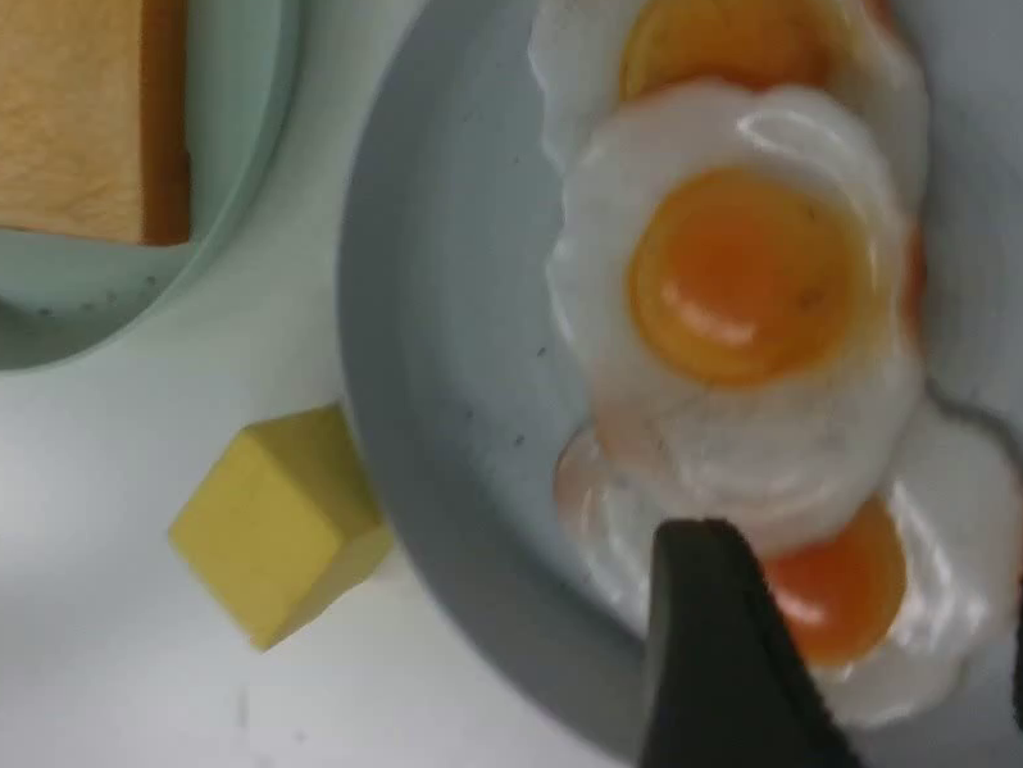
- Based on the image, is the yellow block located at [282, 539] more than 1 inch across?
[a] No
[b] Yes
- b
- Does the yellow block located at [282, 539] have to move left or right to be centred horizontally in the picture?
[a] right
[b] left
- a
